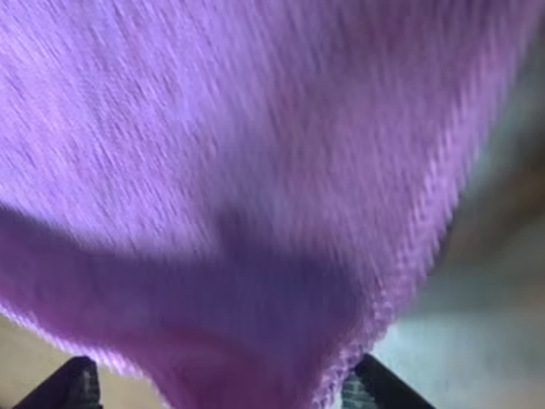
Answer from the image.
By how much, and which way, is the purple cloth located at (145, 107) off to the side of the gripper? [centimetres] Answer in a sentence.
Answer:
Measured left/right from the fingertips, the purple cloth located at (145, 107) sits 1.2 cm to the left.
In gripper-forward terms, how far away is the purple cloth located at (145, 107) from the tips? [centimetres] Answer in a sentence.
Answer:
Measured along the approach axis, the fingertips are short of the purple cloth located at (145, 107) by 2.1 cm.
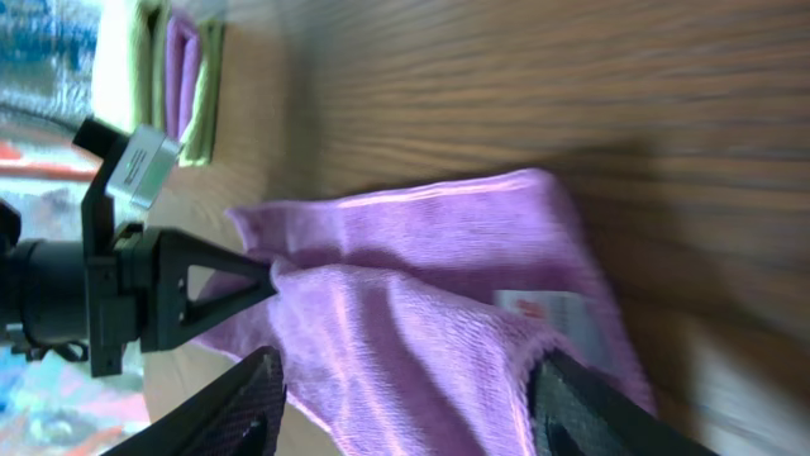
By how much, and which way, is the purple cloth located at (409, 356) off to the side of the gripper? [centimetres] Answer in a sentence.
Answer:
Measured left/right from the fingertips, the purple cloth located at (409, 356) sits 0.3 cm to the right.
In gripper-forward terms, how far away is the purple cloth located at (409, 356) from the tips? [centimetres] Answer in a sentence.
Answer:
Measured along the approach axis, the fingertips are short of the purple cloth located at (409, 356) by 5.9 cm.
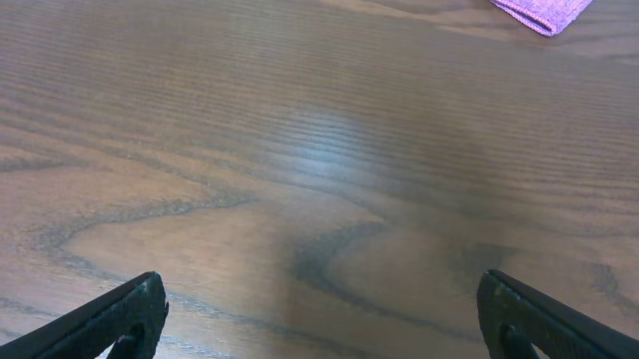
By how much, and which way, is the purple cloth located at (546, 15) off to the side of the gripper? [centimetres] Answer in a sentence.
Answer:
Measured left/right from the fingertips, the purple cloth sits 19.4 cm to the right.
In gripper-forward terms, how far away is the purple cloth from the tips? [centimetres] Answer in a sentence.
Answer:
Measured along the approach axis, the fingertips are short of the purple cloth by 23.5 cm.
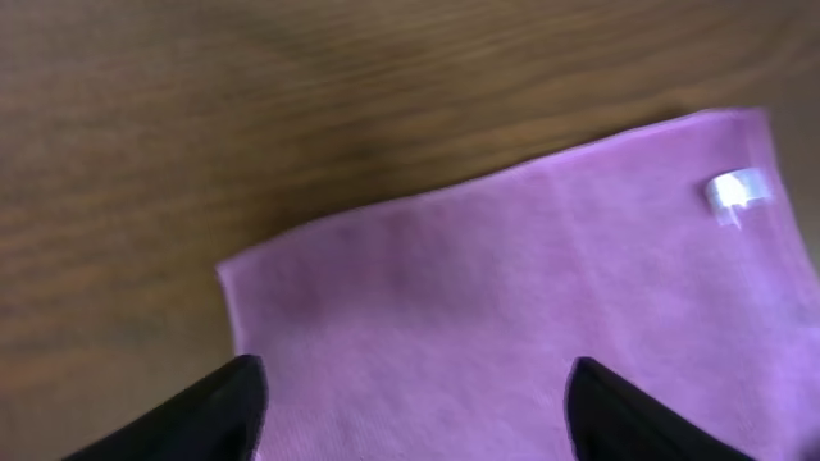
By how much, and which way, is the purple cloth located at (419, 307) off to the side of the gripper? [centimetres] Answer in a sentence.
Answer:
Measured left/right from the fingertips, the purple cloth sits 0.4 cm to the right.
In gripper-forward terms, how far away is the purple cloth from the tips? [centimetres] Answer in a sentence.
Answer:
Measured along the approach axis, the fingertips are short of the purple cloth by 8.9 cm.
